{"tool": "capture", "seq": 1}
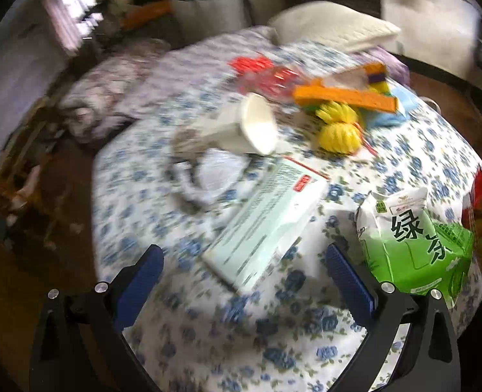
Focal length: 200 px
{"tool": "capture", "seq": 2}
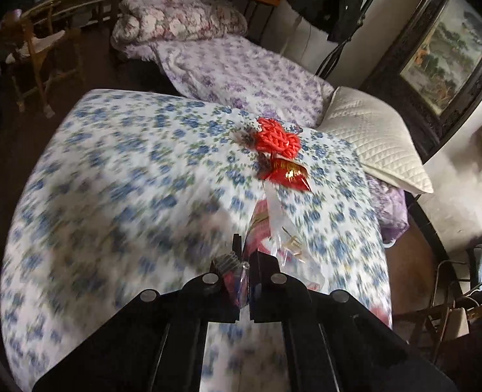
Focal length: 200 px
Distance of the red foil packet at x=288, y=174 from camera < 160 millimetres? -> no
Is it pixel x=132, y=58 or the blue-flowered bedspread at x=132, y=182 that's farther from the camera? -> pixel x=132, y=58
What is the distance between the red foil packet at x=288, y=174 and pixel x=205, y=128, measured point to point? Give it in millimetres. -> 119
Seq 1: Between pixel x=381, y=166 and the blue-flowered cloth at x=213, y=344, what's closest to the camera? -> blue-flowered cloth at x=213, y=344
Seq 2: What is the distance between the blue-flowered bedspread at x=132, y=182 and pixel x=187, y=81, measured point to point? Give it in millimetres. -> 595
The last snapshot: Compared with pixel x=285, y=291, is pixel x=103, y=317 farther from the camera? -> yes
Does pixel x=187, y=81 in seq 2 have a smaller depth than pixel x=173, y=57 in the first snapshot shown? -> yes
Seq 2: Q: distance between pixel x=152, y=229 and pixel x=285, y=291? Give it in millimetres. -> 136
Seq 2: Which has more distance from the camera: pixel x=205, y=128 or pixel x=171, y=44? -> pixel x=171, y=44
